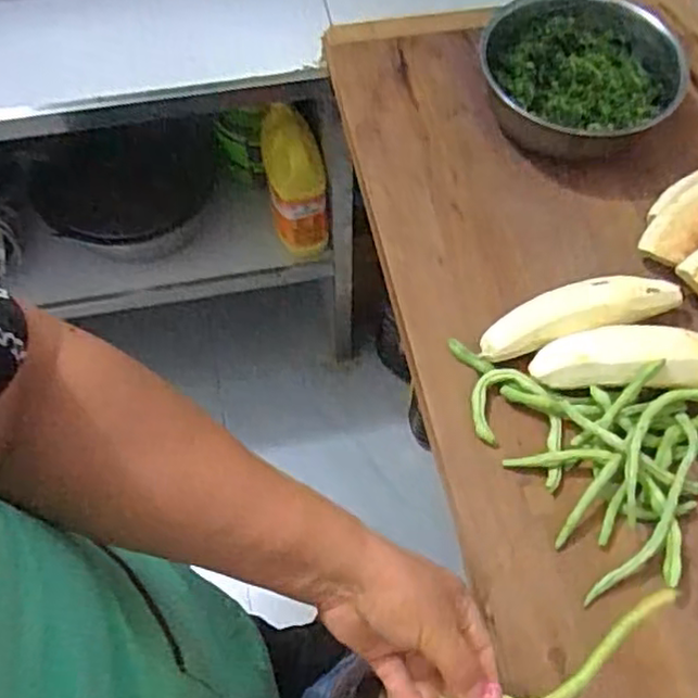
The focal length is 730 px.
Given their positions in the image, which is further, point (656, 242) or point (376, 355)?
point (376, 355)

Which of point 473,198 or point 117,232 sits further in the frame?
point 117,232

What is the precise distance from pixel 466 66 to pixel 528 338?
0.340 meters

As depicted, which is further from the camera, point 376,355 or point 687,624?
point 376,355

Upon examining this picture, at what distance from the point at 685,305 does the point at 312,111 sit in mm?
491

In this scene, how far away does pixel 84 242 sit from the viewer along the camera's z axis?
3.601 ft

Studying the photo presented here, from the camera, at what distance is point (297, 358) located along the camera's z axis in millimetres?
1353

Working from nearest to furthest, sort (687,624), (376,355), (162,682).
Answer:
(162,682), (687,624), (376,355)

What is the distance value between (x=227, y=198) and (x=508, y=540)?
75.2 cm

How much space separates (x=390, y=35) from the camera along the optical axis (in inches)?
32.86

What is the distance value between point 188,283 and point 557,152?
0.641m

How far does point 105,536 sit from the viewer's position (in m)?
0.363

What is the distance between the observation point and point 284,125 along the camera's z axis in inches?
37.72

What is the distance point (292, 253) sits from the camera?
3.708 ft

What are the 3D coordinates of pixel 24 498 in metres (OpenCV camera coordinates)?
(-0.152, 0.071, 0.345)

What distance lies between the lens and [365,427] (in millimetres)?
1347

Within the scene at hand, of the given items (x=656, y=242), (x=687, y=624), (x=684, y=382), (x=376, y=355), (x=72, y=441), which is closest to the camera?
(x=72, y=441)

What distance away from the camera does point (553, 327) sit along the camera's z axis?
0.625 m

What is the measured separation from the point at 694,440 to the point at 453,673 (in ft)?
1.027

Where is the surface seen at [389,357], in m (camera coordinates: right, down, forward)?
(0.073, 0.020, 1.317)

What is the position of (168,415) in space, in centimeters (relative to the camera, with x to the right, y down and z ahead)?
(-8.8, 3.4, 36.2)

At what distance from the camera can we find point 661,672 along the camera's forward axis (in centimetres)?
51.6

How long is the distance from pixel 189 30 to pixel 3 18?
9.04 inches
